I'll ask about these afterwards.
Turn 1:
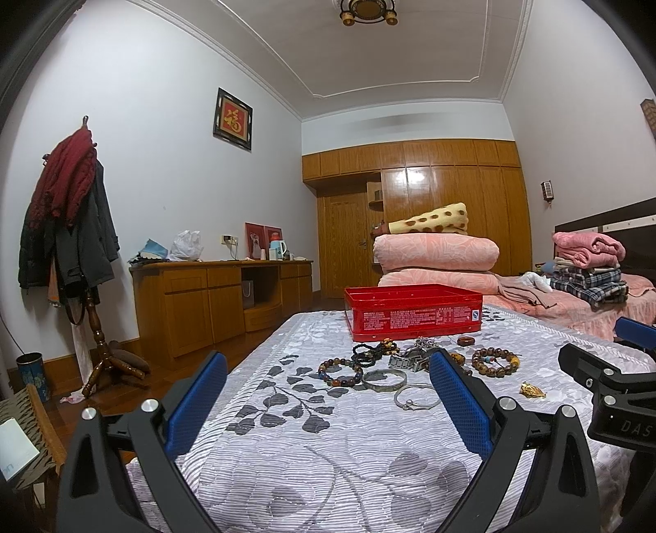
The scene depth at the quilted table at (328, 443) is 0.15 meters.
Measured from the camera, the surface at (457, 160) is 3.10 meters away.
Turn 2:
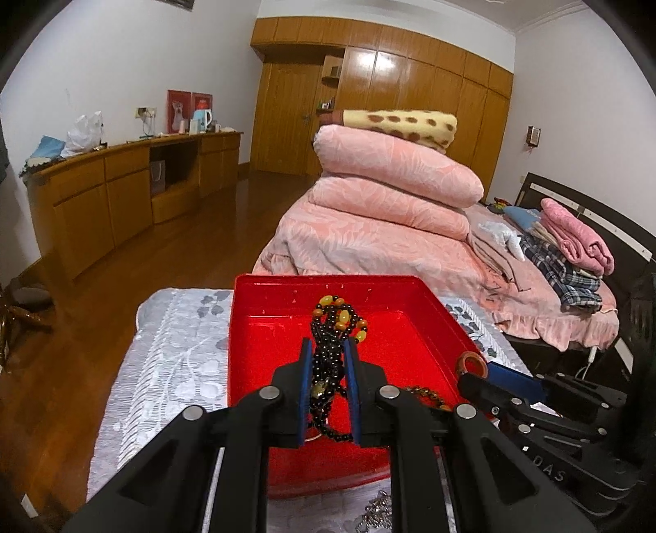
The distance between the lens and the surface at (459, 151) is 2.65 meters.
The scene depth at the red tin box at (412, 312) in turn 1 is 0.39 meters.
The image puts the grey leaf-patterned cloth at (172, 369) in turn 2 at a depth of 0.22 meters.
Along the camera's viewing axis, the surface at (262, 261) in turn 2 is 0.82 meters out.
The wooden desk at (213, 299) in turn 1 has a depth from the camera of 1.69 meters.
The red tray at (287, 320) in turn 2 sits 0.32 meters from the camera.
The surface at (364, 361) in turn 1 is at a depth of 0.31 meters.
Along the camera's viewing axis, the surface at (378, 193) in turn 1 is 3.73 meters out.
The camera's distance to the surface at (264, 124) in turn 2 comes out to 3.21 meters.
